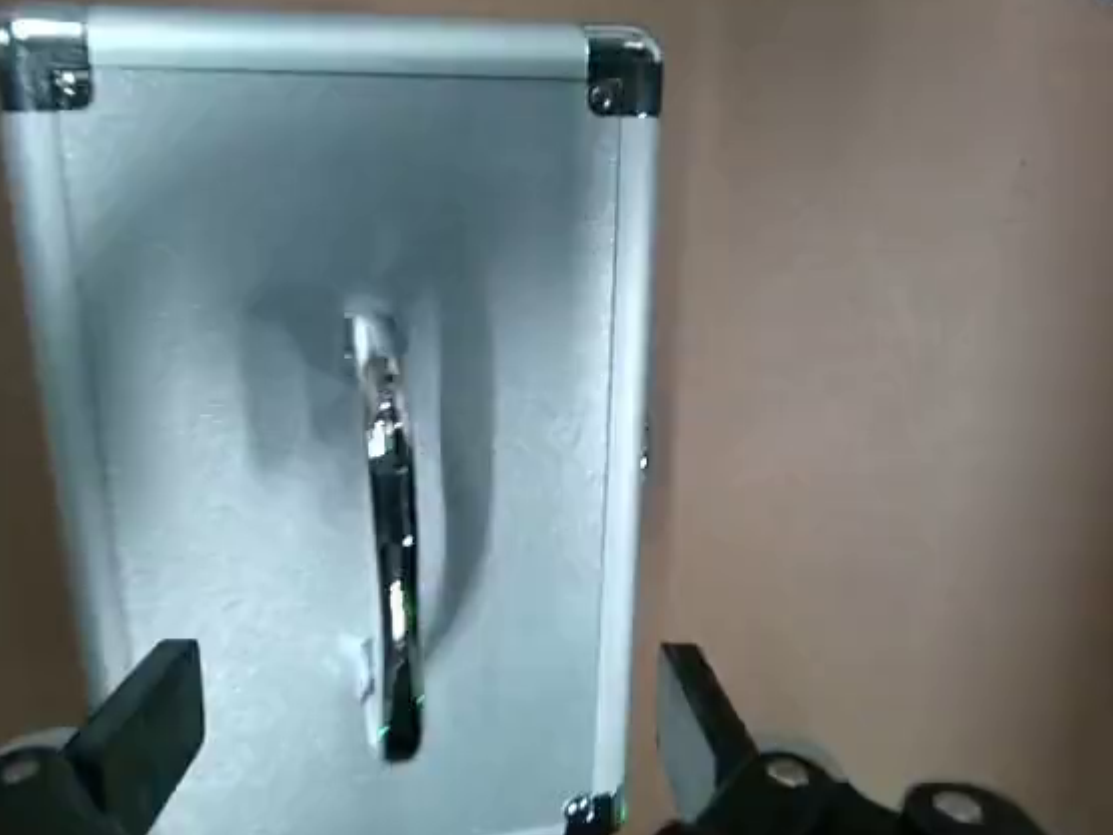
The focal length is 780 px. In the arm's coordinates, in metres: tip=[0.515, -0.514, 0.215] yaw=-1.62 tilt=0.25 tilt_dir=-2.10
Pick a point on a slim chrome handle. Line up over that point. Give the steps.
Slim chrome handle: pixel (373, 339)
Going straight down, the gripper lands at: (418, 597)
Offset right in the image ≈ -0.006 m
Offset up in the image ≈ 0.057 m
Image right, in the arm's axes = (cos(yaw), sin(yaw)) = (cos(-1.62), sin(-1.62)) = (-0.049, -0.999)
Image up, in the arm's axes = (-sin(yaw), cos(yaw)) = (0.999, -0.049)
Move = offset right · image right + offset up · image up = -0.006 · (-0.049, -0.999) + 0.057 · (0.999, -0.049) = (0.057, 0.003) m
Target = tip + move = (0.515, -0.514) + (0.057, 0.003) = (0.572, -0.511) m
Length of the move = √(0.057² + 0.003²) = 0.057 m
Lined up to begin with (within 0.02 m)? 0.057 ≥ 0.02, so no
